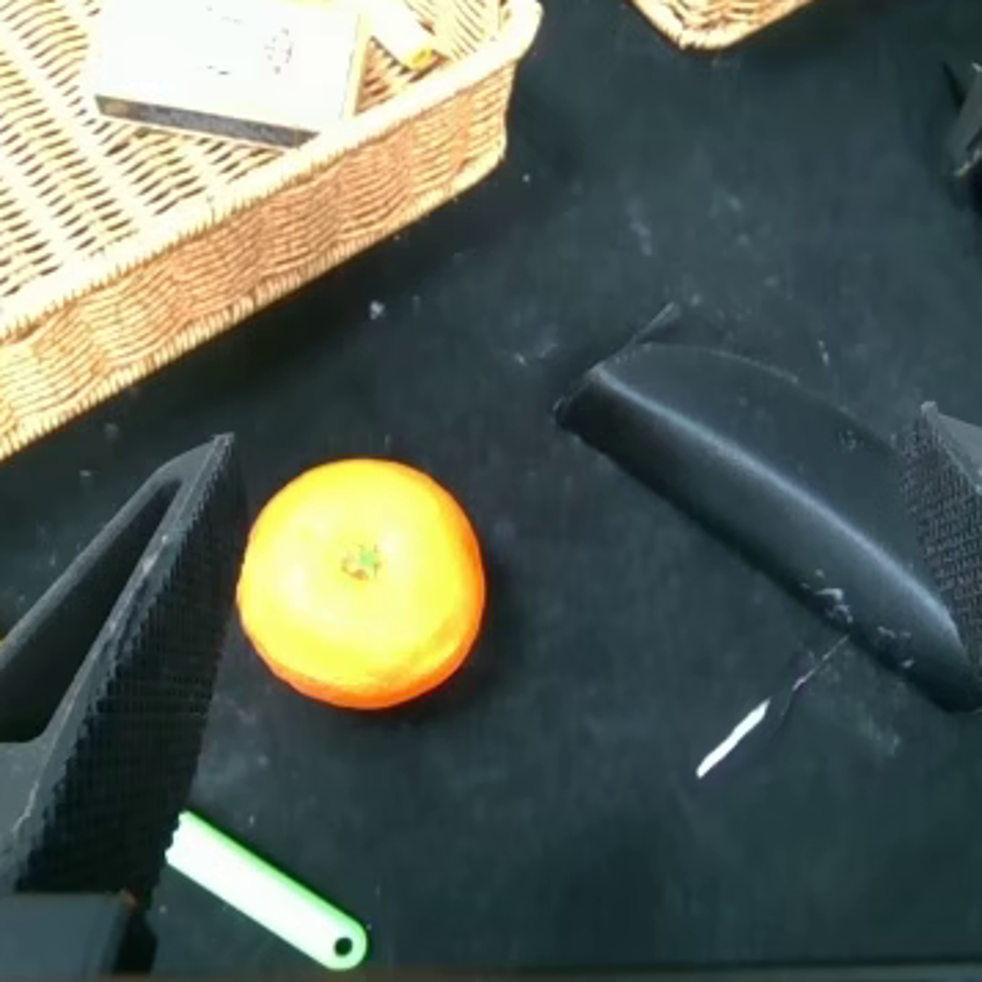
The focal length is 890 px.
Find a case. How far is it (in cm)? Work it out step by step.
Pixel: (782, 515)
Edges: (760, 565), (859, 429)
Apparent span = √((859 - 760)² + (565 - 429)²) = 168 px
Actual span ≈ 6.0 cm
Distance = focal length · actual span / apparent span = 890 · 6.0 / 168 = 31.8 cm
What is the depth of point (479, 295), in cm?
34.3
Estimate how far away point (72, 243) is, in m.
0.32
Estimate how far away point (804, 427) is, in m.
0.31
